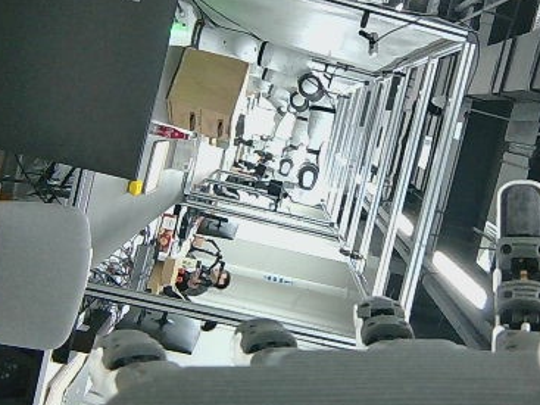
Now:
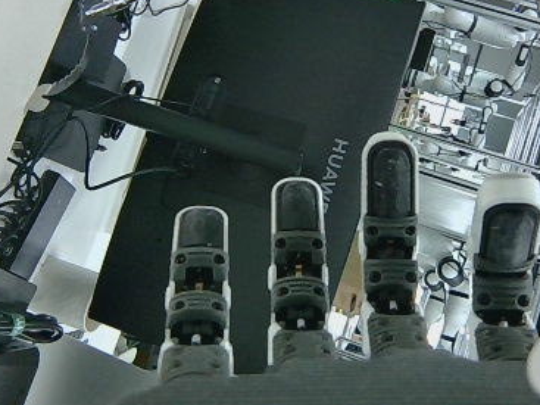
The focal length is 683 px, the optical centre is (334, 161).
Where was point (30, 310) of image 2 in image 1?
out of view
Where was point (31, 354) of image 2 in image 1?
out of view
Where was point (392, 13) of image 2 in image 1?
out of view
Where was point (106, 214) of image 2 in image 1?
out of view
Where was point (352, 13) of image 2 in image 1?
out of view
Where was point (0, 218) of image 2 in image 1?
out of view
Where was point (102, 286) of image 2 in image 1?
out of view
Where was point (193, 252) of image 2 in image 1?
moved
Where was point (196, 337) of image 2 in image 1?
moved
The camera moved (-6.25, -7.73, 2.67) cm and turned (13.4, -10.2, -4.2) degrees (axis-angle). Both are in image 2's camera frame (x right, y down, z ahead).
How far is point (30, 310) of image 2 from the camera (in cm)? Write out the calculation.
Same point in image 1: out of view, so can't triangulate
Depth ≈ 92.1 cm
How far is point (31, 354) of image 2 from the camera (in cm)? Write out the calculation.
Same point in image 1: out of view, so can't triangulate
Depth ≈ 94.1 cm
